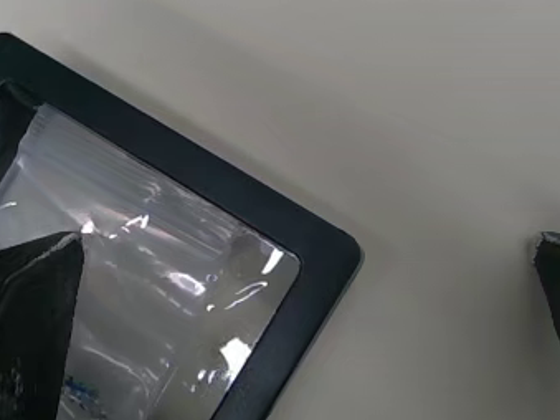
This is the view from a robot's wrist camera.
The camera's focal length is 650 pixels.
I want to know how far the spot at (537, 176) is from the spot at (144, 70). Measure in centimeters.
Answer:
7.2
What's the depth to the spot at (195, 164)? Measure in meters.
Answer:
0.099
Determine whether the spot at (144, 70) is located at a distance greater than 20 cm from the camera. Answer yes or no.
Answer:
no
